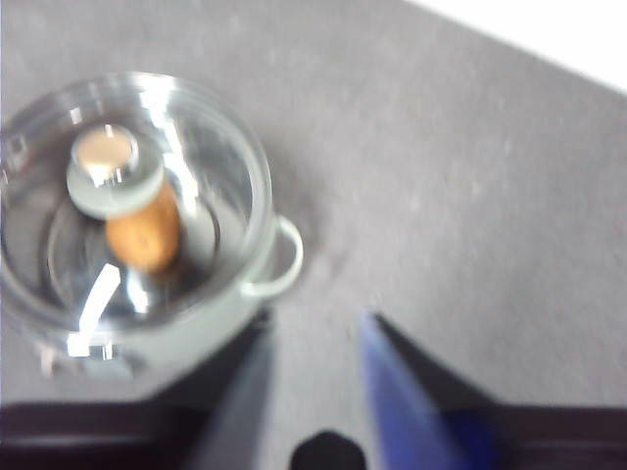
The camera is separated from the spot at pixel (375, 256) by 51.4cm.
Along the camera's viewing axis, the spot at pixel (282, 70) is 62.2cm out.
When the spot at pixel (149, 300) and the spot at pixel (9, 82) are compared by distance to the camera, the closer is the spot at pixel (149, 300).
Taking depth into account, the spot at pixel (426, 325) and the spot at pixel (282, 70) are 39.5cm apart.
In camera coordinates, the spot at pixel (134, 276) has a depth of 44.1cm.
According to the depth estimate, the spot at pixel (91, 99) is 39.7cm from the camera.
